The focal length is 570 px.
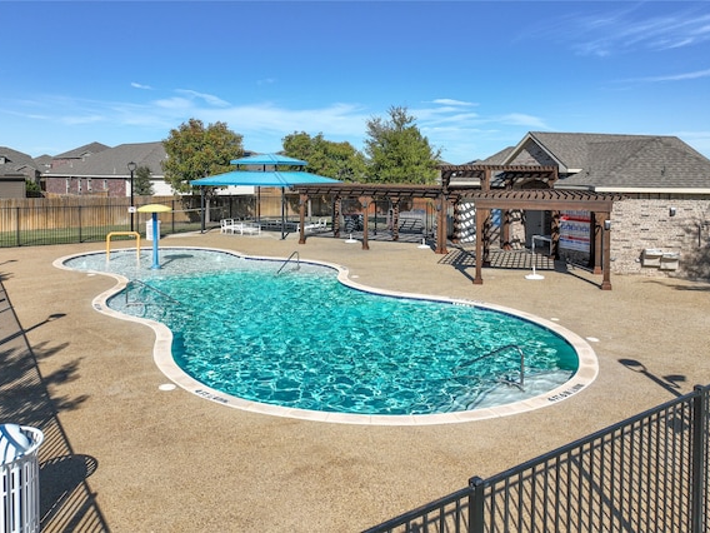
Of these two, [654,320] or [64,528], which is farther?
[654,320]

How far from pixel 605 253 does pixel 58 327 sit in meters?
15.3

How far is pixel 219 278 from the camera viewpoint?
20.7 metres

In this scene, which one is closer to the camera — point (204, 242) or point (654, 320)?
point (654, 320)

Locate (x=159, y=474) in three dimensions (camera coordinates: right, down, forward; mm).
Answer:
(-2218, 2359, 6417)

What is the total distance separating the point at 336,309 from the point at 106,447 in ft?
30.6

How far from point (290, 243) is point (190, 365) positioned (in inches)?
745

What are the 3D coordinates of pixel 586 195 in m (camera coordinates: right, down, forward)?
(7.40, -2.26, 18.40)

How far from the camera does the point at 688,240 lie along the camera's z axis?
20.0m

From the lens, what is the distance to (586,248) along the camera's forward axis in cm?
2235

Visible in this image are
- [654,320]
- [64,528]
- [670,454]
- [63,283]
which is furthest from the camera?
[63,283]

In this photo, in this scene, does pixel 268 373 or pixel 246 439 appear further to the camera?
pixel 268 373

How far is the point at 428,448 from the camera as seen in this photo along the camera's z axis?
720cm

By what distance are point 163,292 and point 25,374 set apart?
8450 mm

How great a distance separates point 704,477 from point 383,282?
1369cm

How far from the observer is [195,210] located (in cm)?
3844

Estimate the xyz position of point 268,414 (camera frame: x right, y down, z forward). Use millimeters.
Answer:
(-1266, 2155, 8276)

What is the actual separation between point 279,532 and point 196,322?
9.90m

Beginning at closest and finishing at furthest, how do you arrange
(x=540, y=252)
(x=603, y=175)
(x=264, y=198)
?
(x=603, y=175) → (x=540, y=252) → (x=264, y=198)

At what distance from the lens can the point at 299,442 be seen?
733cm

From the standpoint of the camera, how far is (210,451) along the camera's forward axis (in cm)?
704

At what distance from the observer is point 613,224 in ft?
68.4

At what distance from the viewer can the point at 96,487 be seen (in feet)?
19.9
